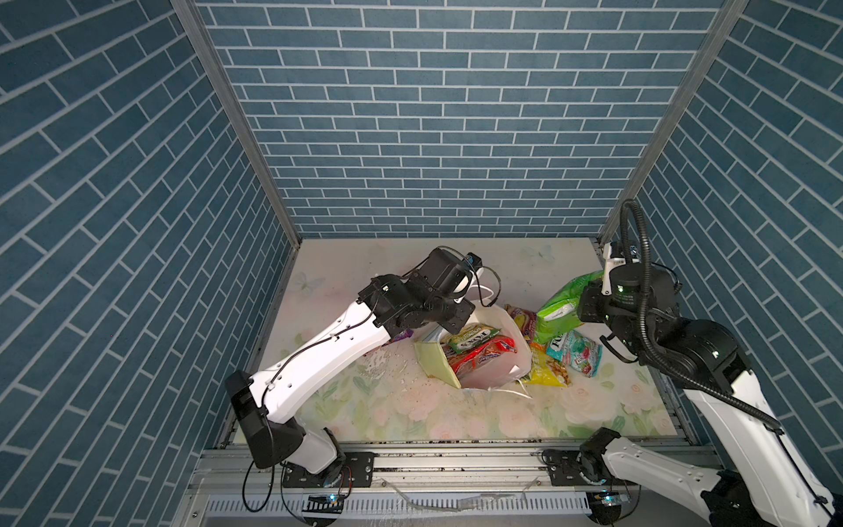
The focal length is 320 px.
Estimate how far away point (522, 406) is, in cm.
85.4
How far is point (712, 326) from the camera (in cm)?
40.3
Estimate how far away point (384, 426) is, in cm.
81.9
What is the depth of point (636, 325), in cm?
41.7
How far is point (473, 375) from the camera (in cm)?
84.4
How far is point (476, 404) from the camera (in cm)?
85.4
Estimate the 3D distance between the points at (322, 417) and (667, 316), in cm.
79.3
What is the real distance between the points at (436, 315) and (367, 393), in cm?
45.8
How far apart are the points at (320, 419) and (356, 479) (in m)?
0.175
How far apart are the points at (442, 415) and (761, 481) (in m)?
0.598
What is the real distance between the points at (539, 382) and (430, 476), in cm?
35.8
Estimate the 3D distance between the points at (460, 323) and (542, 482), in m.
0.460
